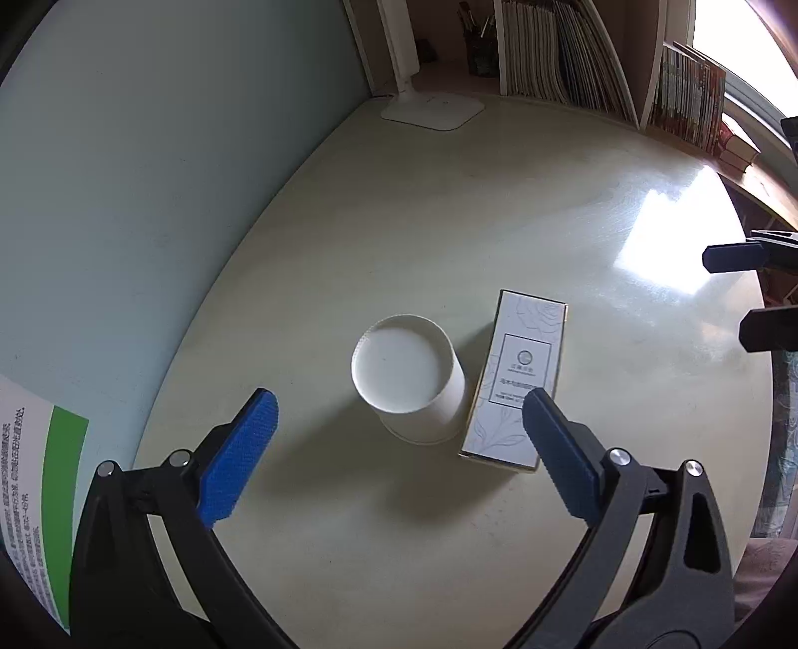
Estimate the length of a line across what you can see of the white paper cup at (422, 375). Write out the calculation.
Real size ≈ 5.0 cm
Edges: (365, 400), (458, 361)
Size in pixels = √((458 − 365)² + (400 − 361)²) = 101 px
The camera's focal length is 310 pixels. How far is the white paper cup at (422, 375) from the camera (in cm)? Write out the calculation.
Depth = focal length × real size / size in pixels = 310 × 5.0 / 101 = 15.3 cm
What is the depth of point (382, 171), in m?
0.36
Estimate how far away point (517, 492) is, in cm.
18.1
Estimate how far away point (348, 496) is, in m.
0.20
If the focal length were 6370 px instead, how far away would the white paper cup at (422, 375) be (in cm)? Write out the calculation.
Depth = focal length × real size / size in pixels = 6370 × 5.0 / 101 = 315.3 cm
